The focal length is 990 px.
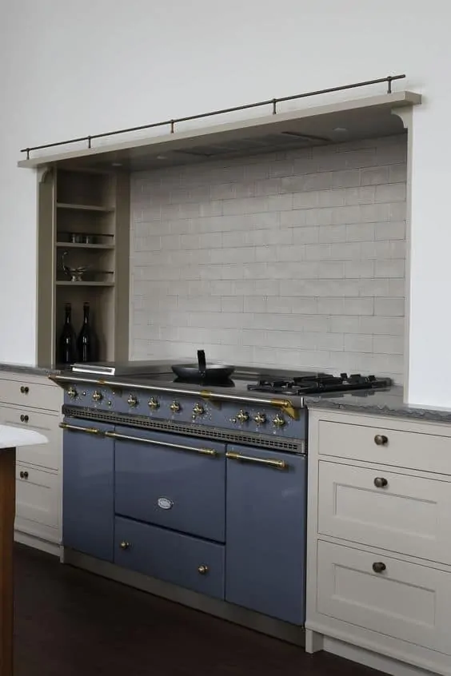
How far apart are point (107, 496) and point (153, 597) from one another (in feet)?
1.83

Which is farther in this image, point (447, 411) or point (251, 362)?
point (251, 362)

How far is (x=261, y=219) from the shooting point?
5.18 m

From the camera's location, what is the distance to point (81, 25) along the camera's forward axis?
219 inches

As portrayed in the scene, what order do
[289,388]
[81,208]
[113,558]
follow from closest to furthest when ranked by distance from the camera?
[289,388]
[113,558]
[81,208]

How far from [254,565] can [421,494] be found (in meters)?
0.94

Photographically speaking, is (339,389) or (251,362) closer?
(339,389)

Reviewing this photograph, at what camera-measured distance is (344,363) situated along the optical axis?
480cm

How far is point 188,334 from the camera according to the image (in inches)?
223

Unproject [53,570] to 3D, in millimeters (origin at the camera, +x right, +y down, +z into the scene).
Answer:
(-896, 1218, 5164)

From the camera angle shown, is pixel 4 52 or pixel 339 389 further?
pixel 4 52

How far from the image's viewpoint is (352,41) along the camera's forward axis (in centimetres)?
402

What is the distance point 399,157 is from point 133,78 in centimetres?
152

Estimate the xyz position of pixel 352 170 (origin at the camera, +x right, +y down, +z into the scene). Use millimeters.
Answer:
(604, -798, 4711)

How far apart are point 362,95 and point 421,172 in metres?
0.47

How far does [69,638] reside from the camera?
416 centimetres

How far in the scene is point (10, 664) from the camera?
3.22m

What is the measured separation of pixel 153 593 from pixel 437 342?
199 cm

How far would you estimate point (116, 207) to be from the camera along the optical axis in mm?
6000

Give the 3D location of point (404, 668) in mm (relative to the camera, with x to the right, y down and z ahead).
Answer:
(676, 1250, 3738)

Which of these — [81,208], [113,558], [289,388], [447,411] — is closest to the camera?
[447,411]

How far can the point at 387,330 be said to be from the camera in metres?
4.61

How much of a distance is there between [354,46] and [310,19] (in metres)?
0.29
